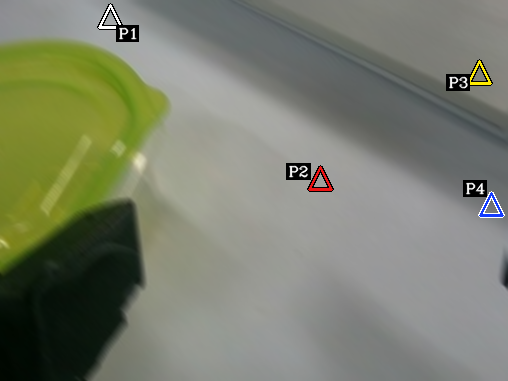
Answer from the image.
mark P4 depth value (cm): 16.2
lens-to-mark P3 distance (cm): 18.3
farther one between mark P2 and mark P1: mark P1
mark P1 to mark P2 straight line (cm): 19.9
